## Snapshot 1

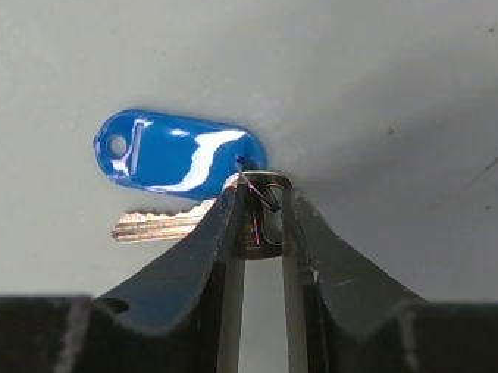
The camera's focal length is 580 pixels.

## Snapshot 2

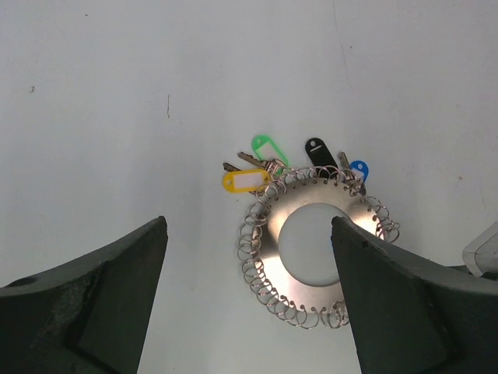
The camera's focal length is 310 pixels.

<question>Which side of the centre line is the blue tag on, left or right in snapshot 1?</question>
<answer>Left</answer>
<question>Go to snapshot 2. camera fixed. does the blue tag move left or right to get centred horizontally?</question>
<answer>Left</answer>
